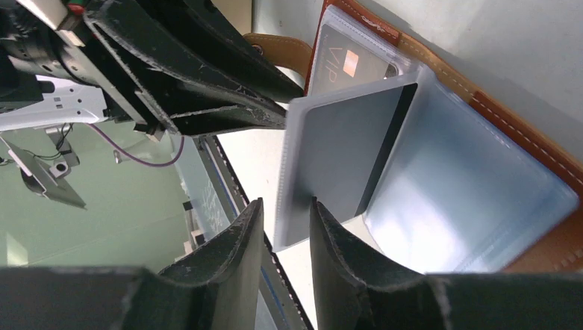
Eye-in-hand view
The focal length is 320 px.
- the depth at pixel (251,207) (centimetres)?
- approx. 13.1 centimetres
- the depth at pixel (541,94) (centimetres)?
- approx. 9.9 centimetres
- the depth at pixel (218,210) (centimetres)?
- approx. 61.1 centimetres
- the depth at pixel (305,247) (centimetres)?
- approx. 29.6 centimetres
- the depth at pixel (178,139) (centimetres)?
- approx. 87.9 centimetres
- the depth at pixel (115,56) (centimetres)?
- approx. 15.9 centimetres
